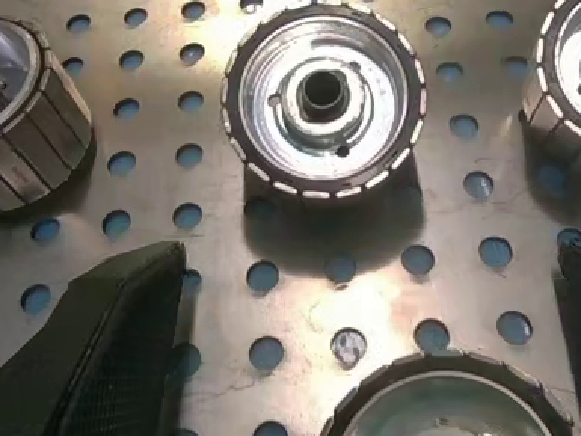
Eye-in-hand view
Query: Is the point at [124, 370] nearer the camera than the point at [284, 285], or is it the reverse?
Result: point at [124, 370]
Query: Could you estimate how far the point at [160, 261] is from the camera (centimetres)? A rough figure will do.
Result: 9
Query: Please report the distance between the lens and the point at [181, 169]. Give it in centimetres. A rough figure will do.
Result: 12
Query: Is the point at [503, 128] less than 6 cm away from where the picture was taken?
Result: Nope.
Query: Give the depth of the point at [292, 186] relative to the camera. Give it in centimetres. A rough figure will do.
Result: 10
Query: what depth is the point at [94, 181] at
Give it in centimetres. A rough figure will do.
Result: 12
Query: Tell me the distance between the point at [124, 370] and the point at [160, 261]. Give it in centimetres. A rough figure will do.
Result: 2
